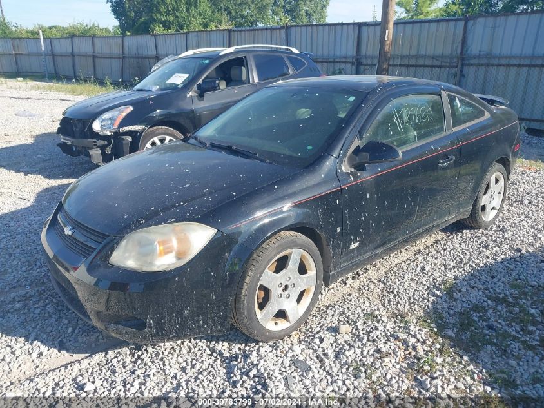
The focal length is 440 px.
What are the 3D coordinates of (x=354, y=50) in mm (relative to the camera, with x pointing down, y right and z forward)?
(-4879, 2614, 14057)

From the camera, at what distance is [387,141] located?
3.54m

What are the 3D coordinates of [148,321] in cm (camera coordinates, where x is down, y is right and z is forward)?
(69, -72, 258)

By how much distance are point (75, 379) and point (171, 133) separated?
455 centimetres

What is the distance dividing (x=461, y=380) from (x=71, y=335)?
101 inches

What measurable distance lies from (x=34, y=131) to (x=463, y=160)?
9.71 metres

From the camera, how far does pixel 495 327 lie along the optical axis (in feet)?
10.4

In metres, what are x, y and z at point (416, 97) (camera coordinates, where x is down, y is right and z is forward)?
(-0.94, 1.27, 3.88)

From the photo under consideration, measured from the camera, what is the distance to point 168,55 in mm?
20387

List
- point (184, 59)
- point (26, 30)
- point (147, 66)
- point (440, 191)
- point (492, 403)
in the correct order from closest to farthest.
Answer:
1. point (492, 403)
2. point (440, 191)
3. point (184, 59)
4. point (147, 66)
5. point (26, 30)

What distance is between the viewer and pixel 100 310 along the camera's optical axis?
262cm

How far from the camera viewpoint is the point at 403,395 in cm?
255

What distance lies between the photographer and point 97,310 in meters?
2.64

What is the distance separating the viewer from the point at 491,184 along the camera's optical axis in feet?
15.4

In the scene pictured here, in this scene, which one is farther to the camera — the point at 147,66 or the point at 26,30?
the point at 26,30

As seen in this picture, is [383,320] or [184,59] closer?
[383,320]

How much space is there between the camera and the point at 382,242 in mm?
3555

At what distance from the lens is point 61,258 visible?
282 cm

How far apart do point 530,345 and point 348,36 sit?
12.9 m

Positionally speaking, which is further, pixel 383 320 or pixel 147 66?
pixel 147 66

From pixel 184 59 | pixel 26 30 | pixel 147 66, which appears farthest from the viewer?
pixel 26 30

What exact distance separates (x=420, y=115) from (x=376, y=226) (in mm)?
1165

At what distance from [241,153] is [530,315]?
251cm
